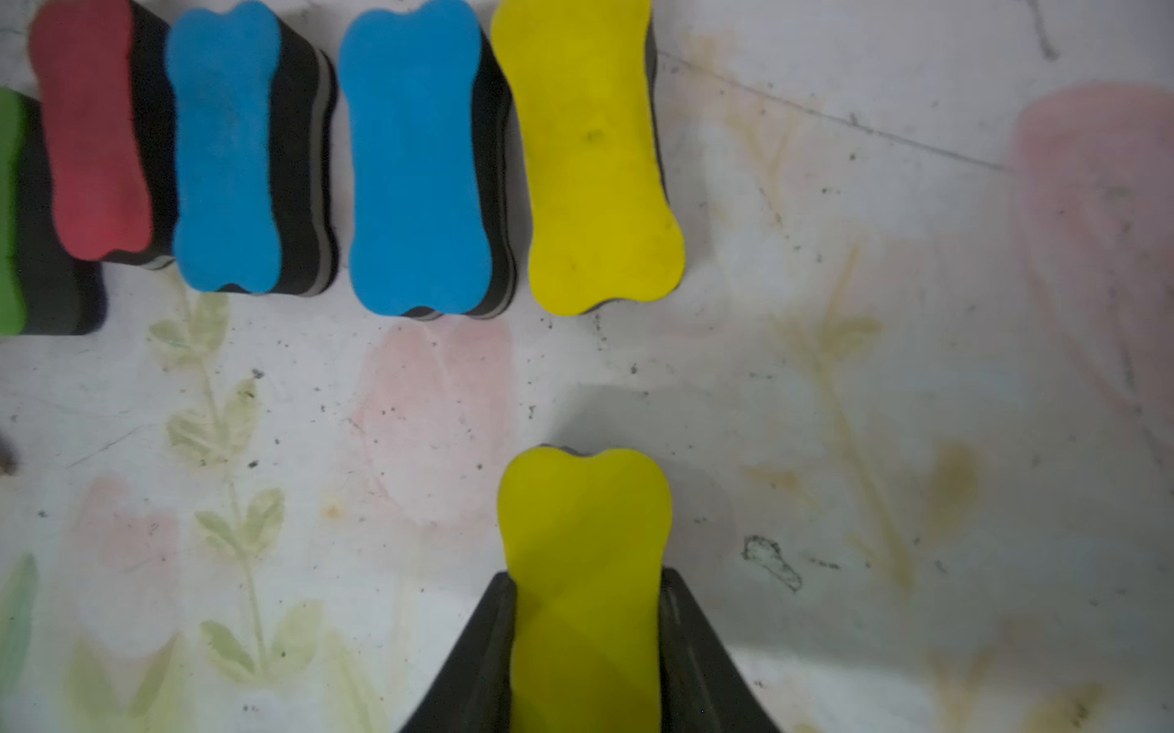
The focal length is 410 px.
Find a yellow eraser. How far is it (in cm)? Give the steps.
Location: (568, 47)
Endpoints: (524, 159), (655, 142)
Apparent size = sqrt((655 - 524)^2 + (159 - 142)^2) = 132 px
Actual size ≈ 3.0 cm
Depth = focal length * actual size / apparent size = 410 * 3.0 / 132 = 9.3 cm
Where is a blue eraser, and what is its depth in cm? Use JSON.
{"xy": [422, 80], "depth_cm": 10.0}
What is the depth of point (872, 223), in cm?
10.2
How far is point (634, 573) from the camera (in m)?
0.086
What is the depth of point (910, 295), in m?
0.101
